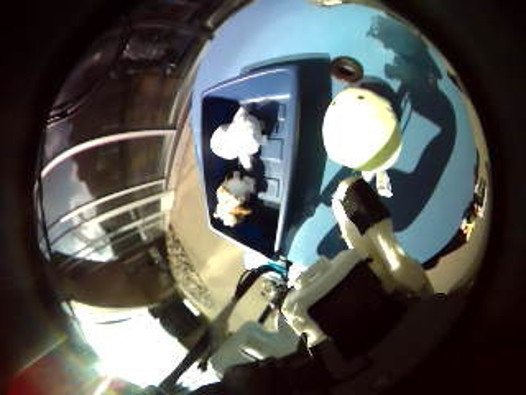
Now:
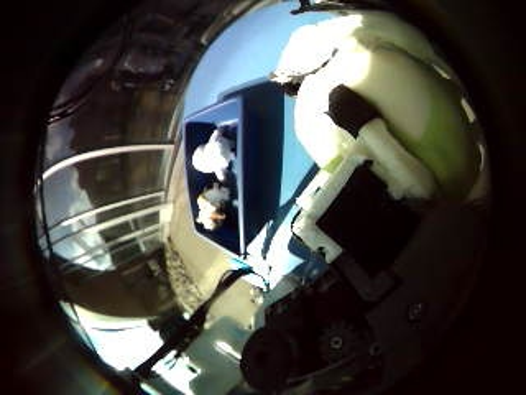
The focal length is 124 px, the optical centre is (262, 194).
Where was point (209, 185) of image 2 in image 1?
[230, 174]
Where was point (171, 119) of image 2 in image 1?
[173, 104]
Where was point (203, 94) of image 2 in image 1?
[220, 69]
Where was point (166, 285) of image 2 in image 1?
[167, 272]
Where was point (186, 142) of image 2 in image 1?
[202, 122]
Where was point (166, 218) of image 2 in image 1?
[167, 206]
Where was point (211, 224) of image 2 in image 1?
[232, 220]
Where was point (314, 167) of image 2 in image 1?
hidden
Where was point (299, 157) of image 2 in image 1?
hidden
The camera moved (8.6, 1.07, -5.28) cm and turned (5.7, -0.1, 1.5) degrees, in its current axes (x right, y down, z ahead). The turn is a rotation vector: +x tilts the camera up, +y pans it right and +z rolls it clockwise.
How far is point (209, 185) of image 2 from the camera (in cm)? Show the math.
Match in image 1: (230, 174)
Lens distortion: small
Without the rotation = (230, 174) rotated by (-5.7, 0.1, -1.5) degrees = (230, 187)
Disparity in x = 230 - 209 = 21 px
Pixels from centre = 230 - 262 = -32 px
Depth = (focal length * move right - pixels from centre * move ahead) / disparity = (124 * 8.6 - (-32) * (-5.28)) / 21 = (1066.4 - 168.96) / 21 = 897.44 / 21 = 42.7 cm
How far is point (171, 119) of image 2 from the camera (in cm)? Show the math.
Match in image 1: (173, 104)
Lens distortion: too large to triangulate
Estimated depth: about 133.0 cm
